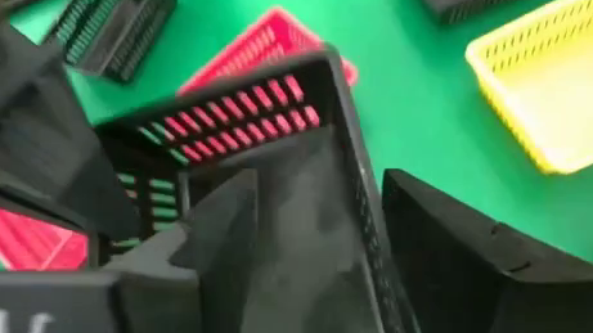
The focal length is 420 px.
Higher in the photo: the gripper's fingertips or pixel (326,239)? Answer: The gripper's fingertips are higher in the photo.
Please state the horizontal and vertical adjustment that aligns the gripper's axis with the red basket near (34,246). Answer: Move 0.243 meters left and 0.199 meters down.
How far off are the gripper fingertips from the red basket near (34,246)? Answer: The red basket near (34,246) is 0.387 meters away.
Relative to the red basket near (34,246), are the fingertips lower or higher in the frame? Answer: In the frame, the fingertips appear higher than the red basket near (34,246).
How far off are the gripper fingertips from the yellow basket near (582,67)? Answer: The yellow basket near (582,67) is 0.325 meters away.
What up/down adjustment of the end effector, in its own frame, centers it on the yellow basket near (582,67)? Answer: It's 0.025 meters down in the gripper's frame.
